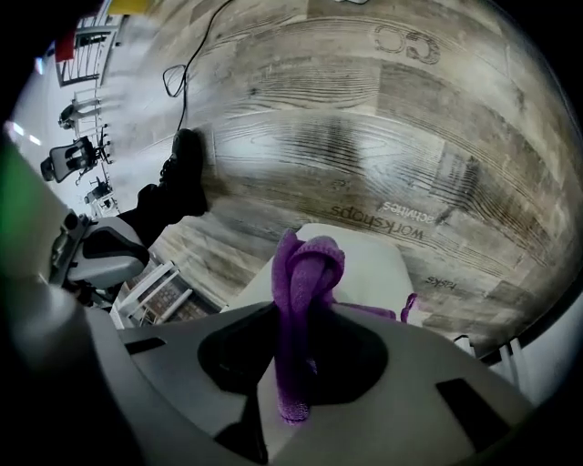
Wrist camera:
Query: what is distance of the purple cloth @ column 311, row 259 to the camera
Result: 9.9cm or so.
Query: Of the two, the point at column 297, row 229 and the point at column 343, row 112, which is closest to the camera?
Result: That would be the point at column 343, row 112.
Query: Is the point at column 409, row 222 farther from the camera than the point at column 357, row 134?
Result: yes
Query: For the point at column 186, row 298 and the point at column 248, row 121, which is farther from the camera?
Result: The point at column 186, row 298 is further.
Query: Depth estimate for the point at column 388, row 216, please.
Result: Roughly 22.2cm.
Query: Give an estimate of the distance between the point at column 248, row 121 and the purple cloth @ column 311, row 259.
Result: Around 30.0cm, point to point.
